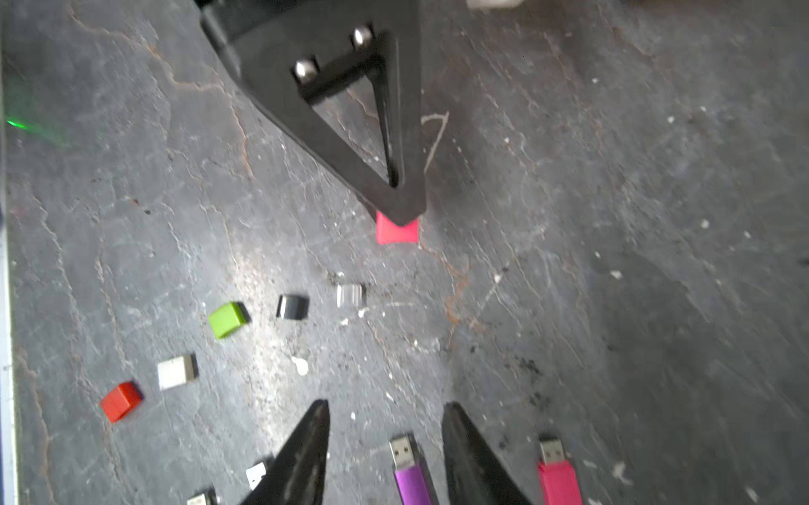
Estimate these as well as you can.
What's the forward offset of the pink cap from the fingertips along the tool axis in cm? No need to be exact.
6

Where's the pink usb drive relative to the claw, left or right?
right

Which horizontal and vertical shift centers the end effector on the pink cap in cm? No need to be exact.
0 to the right / 4 up

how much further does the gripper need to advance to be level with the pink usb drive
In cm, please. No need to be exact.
3

